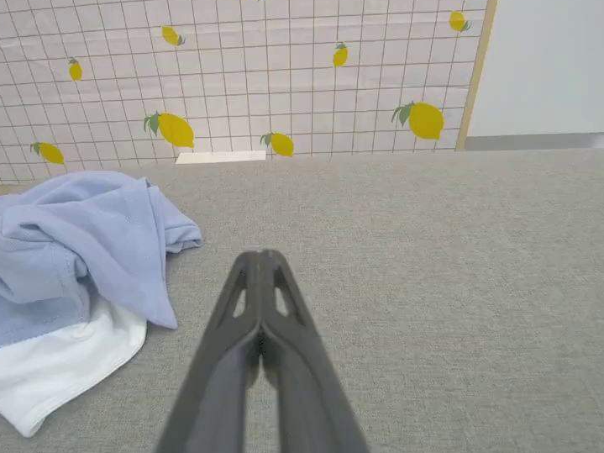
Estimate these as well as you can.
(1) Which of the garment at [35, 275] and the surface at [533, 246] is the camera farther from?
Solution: the surface at [533, 246]
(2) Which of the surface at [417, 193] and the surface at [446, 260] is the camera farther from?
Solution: the surface at [417, 193]
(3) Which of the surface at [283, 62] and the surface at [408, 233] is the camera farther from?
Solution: the surface at [283, 62]
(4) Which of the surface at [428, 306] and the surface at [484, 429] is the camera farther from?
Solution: the surface at [428, 306]
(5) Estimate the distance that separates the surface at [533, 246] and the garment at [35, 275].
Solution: 0.357 m
